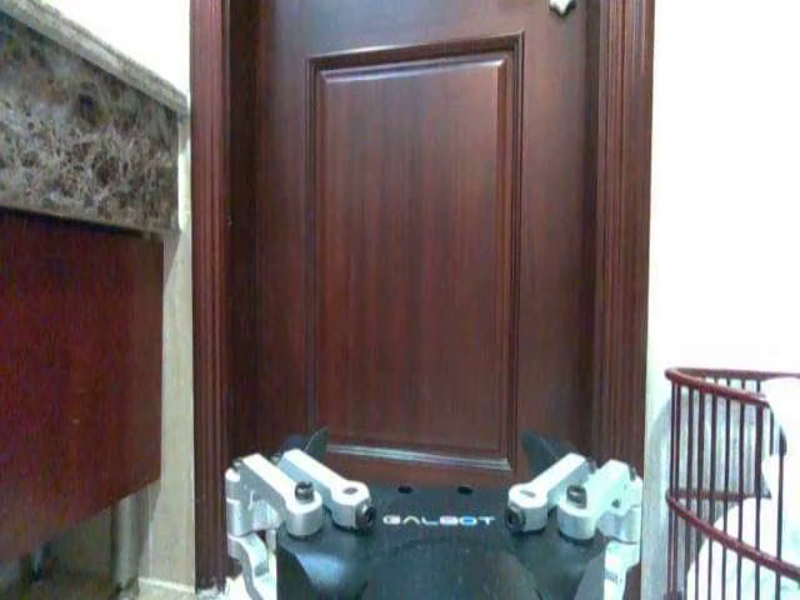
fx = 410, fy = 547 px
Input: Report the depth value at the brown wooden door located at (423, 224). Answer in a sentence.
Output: It's about 80.4 centimetres away.
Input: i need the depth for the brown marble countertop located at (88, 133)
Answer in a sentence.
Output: It's 60.8 centimetres away.
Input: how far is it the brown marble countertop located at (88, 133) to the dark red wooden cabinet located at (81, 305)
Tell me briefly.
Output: 20.2 centimetres
